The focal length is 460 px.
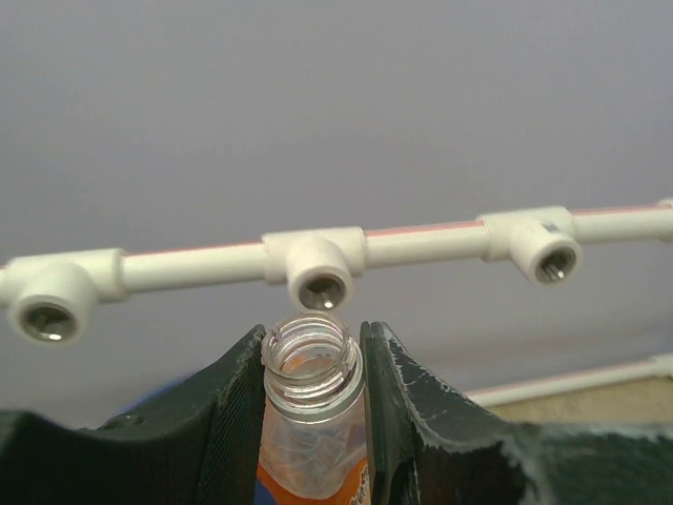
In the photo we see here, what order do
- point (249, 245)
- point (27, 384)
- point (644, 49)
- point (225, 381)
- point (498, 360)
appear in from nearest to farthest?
point (225, 381), point (249, 245), point (644, 49), point (27, 384), point (498, 360)

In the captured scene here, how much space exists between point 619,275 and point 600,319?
3.05 inches

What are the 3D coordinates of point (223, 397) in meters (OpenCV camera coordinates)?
(-0.021, 0.026, 0.083)

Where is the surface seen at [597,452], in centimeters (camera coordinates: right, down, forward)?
(1.9, 1.5, 3.3)

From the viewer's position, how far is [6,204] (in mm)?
456

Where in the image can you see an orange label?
(288, 499)

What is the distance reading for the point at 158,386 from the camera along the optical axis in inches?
23.20

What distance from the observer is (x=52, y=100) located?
427 millimetres

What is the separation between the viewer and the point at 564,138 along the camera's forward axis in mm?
534

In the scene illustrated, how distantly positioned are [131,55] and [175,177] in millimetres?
119

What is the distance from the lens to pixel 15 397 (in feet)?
1.811

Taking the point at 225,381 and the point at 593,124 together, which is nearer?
the point at 225,381

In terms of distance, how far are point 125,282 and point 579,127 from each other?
0.517 metres

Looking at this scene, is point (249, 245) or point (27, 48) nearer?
point (249, 245)

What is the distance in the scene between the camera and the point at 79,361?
0.552 metres

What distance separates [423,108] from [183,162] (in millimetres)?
261

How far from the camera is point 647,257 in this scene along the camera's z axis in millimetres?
647

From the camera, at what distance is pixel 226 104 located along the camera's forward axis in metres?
0.455
